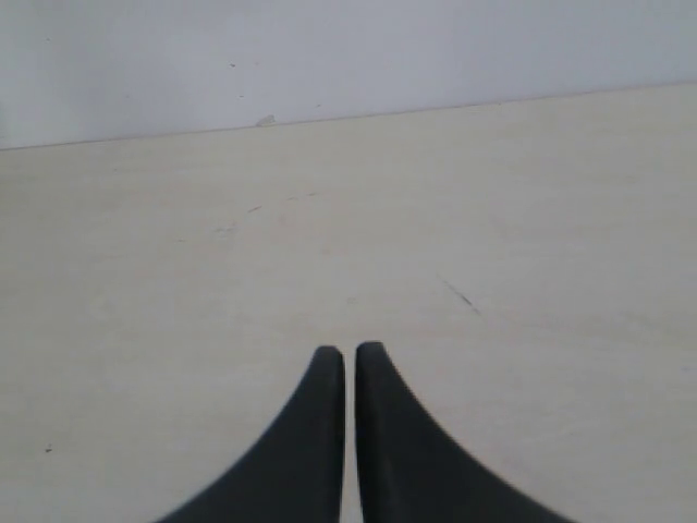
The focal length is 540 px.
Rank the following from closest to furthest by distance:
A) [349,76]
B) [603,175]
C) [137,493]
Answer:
[137,493], [603,175], [349,76]

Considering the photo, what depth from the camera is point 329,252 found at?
0.39m

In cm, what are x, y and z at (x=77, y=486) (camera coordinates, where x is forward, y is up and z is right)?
(30.7, -14.0, -15.2)

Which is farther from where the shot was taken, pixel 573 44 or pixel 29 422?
pixel 573 44

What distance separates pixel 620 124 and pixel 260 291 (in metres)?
0.31

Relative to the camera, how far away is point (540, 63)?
449 millimetres

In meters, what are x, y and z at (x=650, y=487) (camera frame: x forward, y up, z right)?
(0.252, -0.116, 0.141)

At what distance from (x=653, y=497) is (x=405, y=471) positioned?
0.787ft

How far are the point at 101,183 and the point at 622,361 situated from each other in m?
0.46

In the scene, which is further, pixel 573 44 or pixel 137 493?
pixel 573 44

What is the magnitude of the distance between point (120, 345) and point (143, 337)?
16 millimetres

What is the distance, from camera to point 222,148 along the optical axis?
51.7 cm

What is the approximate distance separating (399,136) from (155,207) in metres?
0.22

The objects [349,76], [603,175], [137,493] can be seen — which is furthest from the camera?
[349,76]

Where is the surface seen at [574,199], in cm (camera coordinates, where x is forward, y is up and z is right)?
(38.4, 2.8, 16.2)

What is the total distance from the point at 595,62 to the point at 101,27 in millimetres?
422

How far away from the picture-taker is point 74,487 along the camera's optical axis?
306 mm

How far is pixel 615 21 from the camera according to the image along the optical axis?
1.359ft

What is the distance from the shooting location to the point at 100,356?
1.209 feet

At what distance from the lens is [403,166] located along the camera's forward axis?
1.462ft

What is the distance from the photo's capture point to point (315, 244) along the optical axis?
1.321 ft

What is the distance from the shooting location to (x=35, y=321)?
15.89 inches
